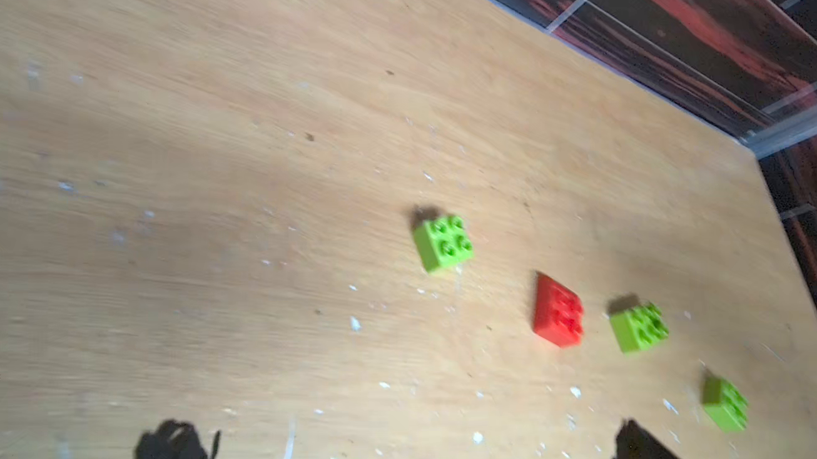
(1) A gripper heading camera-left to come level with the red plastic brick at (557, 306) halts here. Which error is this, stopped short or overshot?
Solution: Overshot
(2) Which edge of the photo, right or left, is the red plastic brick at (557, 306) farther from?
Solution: Left
